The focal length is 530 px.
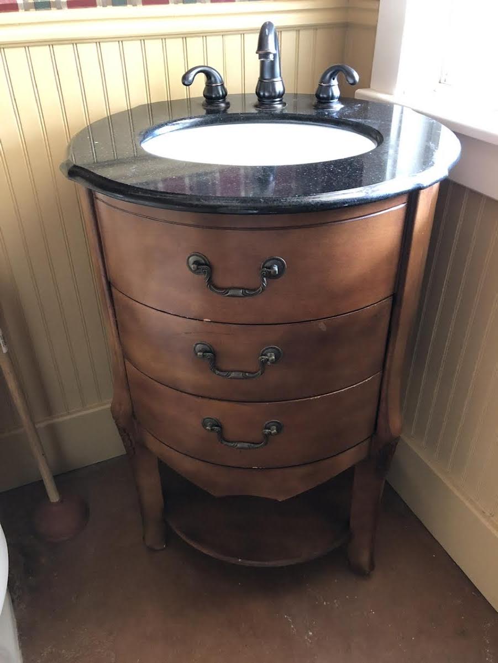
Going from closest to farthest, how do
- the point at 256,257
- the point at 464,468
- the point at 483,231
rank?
1. the point at 256,257
2. the point at 483,231
3. the point at 464,468

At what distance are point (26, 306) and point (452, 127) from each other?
929mm

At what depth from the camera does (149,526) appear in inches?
45.6

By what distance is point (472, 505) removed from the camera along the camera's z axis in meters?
1.08

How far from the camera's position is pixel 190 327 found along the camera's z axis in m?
0.73

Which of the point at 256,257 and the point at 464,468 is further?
the point at 464,468

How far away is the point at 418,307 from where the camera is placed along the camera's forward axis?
3.69 ft

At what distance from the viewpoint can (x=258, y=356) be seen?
2.42 feet

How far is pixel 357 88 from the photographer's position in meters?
1.20

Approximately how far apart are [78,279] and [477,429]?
900 millimetres

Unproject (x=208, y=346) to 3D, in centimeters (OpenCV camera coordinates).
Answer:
(-6, 2, 74)

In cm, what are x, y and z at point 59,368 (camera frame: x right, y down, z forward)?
(-46, 9, 129)

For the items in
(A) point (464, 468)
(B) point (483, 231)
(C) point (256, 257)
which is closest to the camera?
(C) point (256, 257)

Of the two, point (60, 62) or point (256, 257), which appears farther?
point (60, 62)

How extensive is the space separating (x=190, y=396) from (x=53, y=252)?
0.55 m

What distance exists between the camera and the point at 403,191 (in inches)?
25.5

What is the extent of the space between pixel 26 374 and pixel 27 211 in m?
0.39

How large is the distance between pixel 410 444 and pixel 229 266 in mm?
782

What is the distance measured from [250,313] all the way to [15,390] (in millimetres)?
624

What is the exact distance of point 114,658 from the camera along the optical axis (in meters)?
1.02

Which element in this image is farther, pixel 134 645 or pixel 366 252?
pixel 134 645

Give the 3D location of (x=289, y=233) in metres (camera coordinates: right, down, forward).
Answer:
(0.05, -0.12, 0.65)

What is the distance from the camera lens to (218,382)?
0.77 meters
